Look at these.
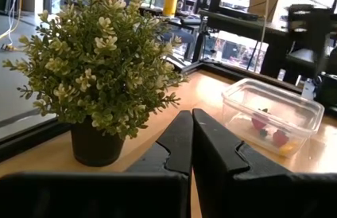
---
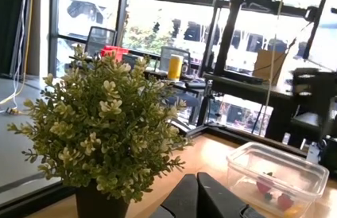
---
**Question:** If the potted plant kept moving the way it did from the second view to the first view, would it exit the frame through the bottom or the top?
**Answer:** the top

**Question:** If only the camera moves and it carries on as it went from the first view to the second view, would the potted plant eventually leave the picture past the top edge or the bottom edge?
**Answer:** the bottom edge

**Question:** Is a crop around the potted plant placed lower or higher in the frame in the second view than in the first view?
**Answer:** lower

